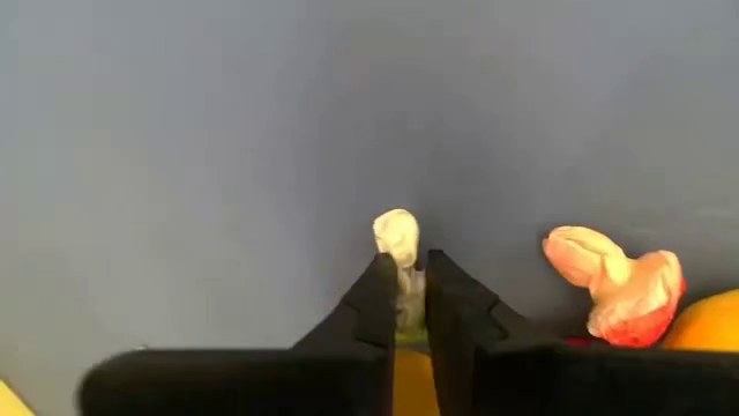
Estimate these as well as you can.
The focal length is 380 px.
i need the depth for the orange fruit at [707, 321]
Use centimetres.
About 9.4 centimetres
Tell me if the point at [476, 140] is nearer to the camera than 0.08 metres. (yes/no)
No
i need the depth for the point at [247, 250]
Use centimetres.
About 12.2 centimetres
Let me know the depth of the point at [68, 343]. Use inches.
About 5.8 inches
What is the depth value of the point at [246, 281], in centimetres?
About 12.7 centimetres
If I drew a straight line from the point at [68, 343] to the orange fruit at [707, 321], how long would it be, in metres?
About 0.214 metres
